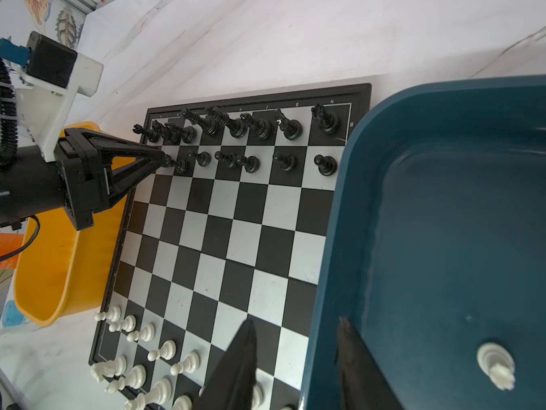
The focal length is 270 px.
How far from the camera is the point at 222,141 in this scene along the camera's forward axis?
0.30 metres

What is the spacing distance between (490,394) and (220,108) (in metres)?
0.32

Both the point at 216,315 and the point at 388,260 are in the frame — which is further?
the point at 216,315

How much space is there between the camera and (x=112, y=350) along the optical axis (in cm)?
35.4

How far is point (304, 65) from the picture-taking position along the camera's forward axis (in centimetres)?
27.6

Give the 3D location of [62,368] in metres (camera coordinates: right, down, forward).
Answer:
(-0.308, 0.223, 0.450)

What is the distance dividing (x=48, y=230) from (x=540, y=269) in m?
0.59

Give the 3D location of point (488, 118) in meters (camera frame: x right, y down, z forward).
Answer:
(0.131, -0.049, 0.150)

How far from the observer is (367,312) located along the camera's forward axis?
0.683ft

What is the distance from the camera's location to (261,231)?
0.25m

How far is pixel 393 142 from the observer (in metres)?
0.19

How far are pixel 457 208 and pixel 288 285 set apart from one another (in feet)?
0.46

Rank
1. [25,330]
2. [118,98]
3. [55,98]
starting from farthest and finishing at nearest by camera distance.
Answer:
[25,330] → [118,98] → [55,98]

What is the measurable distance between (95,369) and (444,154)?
390 millimetres

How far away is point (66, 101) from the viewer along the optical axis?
0.24 m

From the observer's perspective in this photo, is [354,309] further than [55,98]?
No

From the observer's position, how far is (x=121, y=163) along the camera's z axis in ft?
1.11

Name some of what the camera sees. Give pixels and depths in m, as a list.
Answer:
- blue tray [545,118]: 0.134 m
